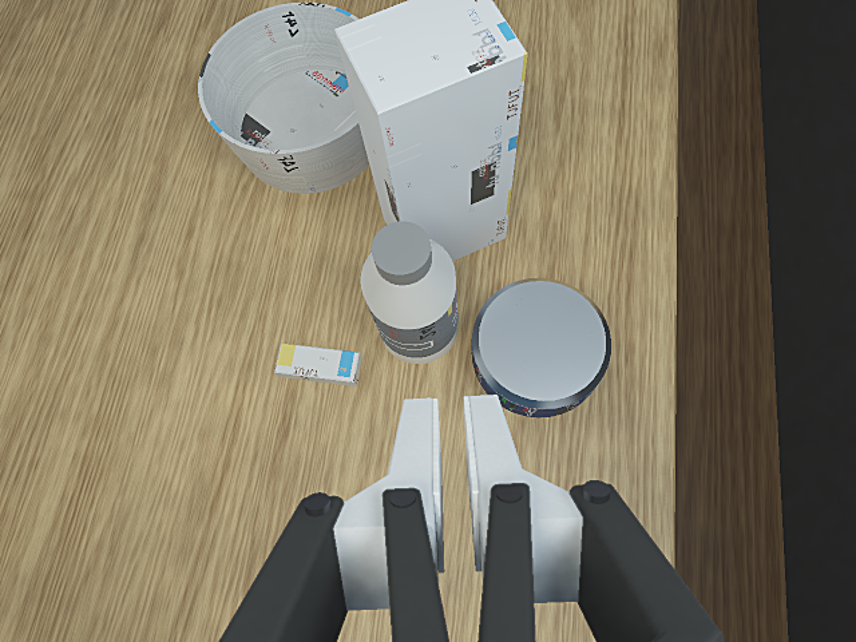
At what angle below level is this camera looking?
70°.
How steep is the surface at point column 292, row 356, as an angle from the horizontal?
0°.
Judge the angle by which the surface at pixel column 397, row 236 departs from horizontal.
0°.
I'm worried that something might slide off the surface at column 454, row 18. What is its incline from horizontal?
0°.
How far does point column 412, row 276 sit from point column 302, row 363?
5 inches.
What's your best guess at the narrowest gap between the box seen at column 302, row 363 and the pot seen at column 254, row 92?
5 inches.
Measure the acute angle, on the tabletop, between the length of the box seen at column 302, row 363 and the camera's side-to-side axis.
8°.
